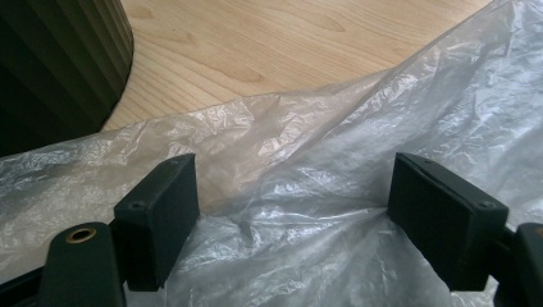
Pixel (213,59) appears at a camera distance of 143 millimeters.
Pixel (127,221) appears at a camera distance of 61 millimeters.
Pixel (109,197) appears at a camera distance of 89 millimeters.
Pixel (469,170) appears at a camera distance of 94 millimeters.
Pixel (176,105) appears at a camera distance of 128 millimeters.
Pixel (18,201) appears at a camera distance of 85 millimeters.
